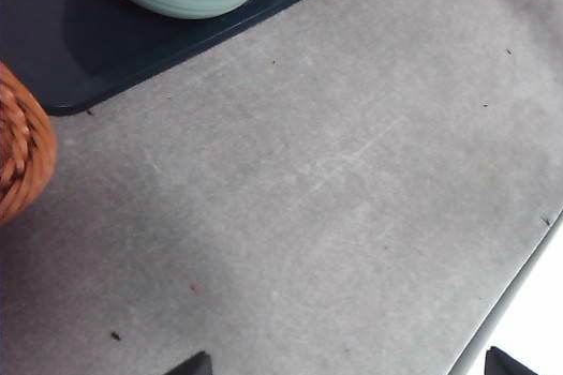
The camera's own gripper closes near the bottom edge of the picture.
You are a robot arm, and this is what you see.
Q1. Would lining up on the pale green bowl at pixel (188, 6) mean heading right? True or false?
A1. False

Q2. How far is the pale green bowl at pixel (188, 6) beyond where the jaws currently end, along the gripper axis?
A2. Around 7.5 in

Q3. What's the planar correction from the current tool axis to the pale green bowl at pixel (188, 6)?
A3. Left 3.5 in, up 3.9 in

